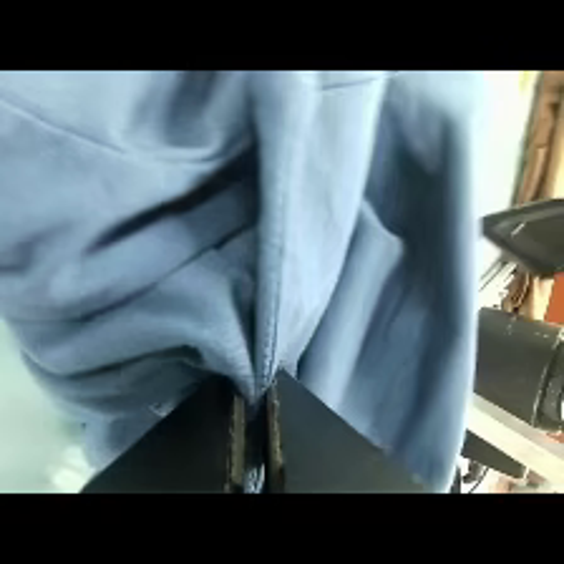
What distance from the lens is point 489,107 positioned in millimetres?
463

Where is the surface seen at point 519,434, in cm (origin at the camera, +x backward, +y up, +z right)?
(-41.4, -9.8, 17.6)

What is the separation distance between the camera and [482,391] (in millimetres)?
483

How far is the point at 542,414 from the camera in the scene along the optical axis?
464 mm

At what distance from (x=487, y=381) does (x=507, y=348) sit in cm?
3.4

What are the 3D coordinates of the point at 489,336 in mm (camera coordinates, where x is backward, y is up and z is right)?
(-512, -38, 192)

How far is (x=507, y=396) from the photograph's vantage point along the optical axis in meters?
0.472

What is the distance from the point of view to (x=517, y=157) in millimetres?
565

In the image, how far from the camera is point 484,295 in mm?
574

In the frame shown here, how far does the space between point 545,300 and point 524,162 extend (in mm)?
188

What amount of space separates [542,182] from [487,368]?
8.79 inches

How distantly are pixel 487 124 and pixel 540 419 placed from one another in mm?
231

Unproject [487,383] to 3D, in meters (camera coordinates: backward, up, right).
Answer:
(-0.485, -0.074, 0.180)

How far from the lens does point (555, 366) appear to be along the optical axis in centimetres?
46.9

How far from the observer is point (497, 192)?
54.0 centimetres

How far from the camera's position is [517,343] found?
0.497 meters
